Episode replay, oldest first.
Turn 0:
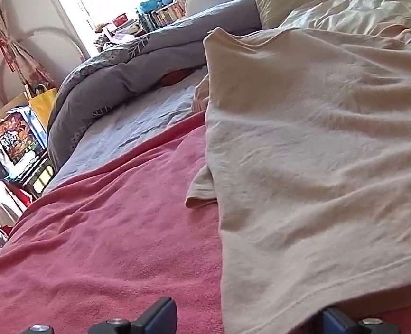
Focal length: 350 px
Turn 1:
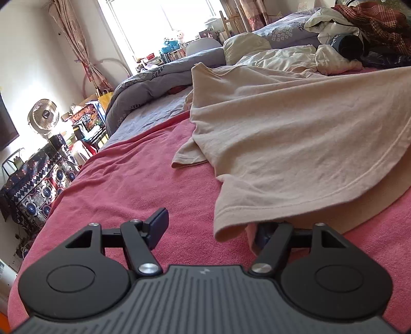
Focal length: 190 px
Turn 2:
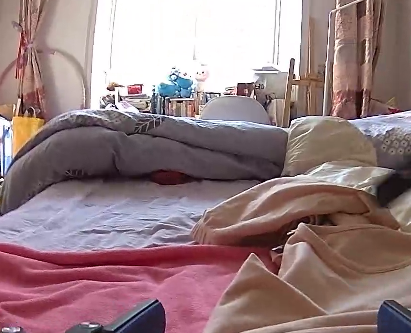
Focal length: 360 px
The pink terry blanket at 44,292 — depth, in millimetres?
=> 302mm
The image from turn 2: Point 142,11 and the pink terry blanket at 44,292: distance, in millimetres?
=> 3015mm
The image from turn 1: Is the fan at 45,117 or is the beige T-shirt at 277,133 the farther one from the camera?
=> the fan
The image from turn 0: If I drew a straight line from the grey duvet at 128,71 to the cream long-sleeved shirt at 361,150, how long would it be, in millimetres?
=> 898mm
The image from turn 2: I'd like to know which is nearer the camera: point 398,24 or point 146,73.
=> point 398,24
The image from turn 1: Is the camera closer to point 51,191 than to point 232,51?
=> no
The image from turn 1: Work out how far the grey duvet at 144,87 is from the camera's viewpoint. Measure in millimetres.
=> 925mm
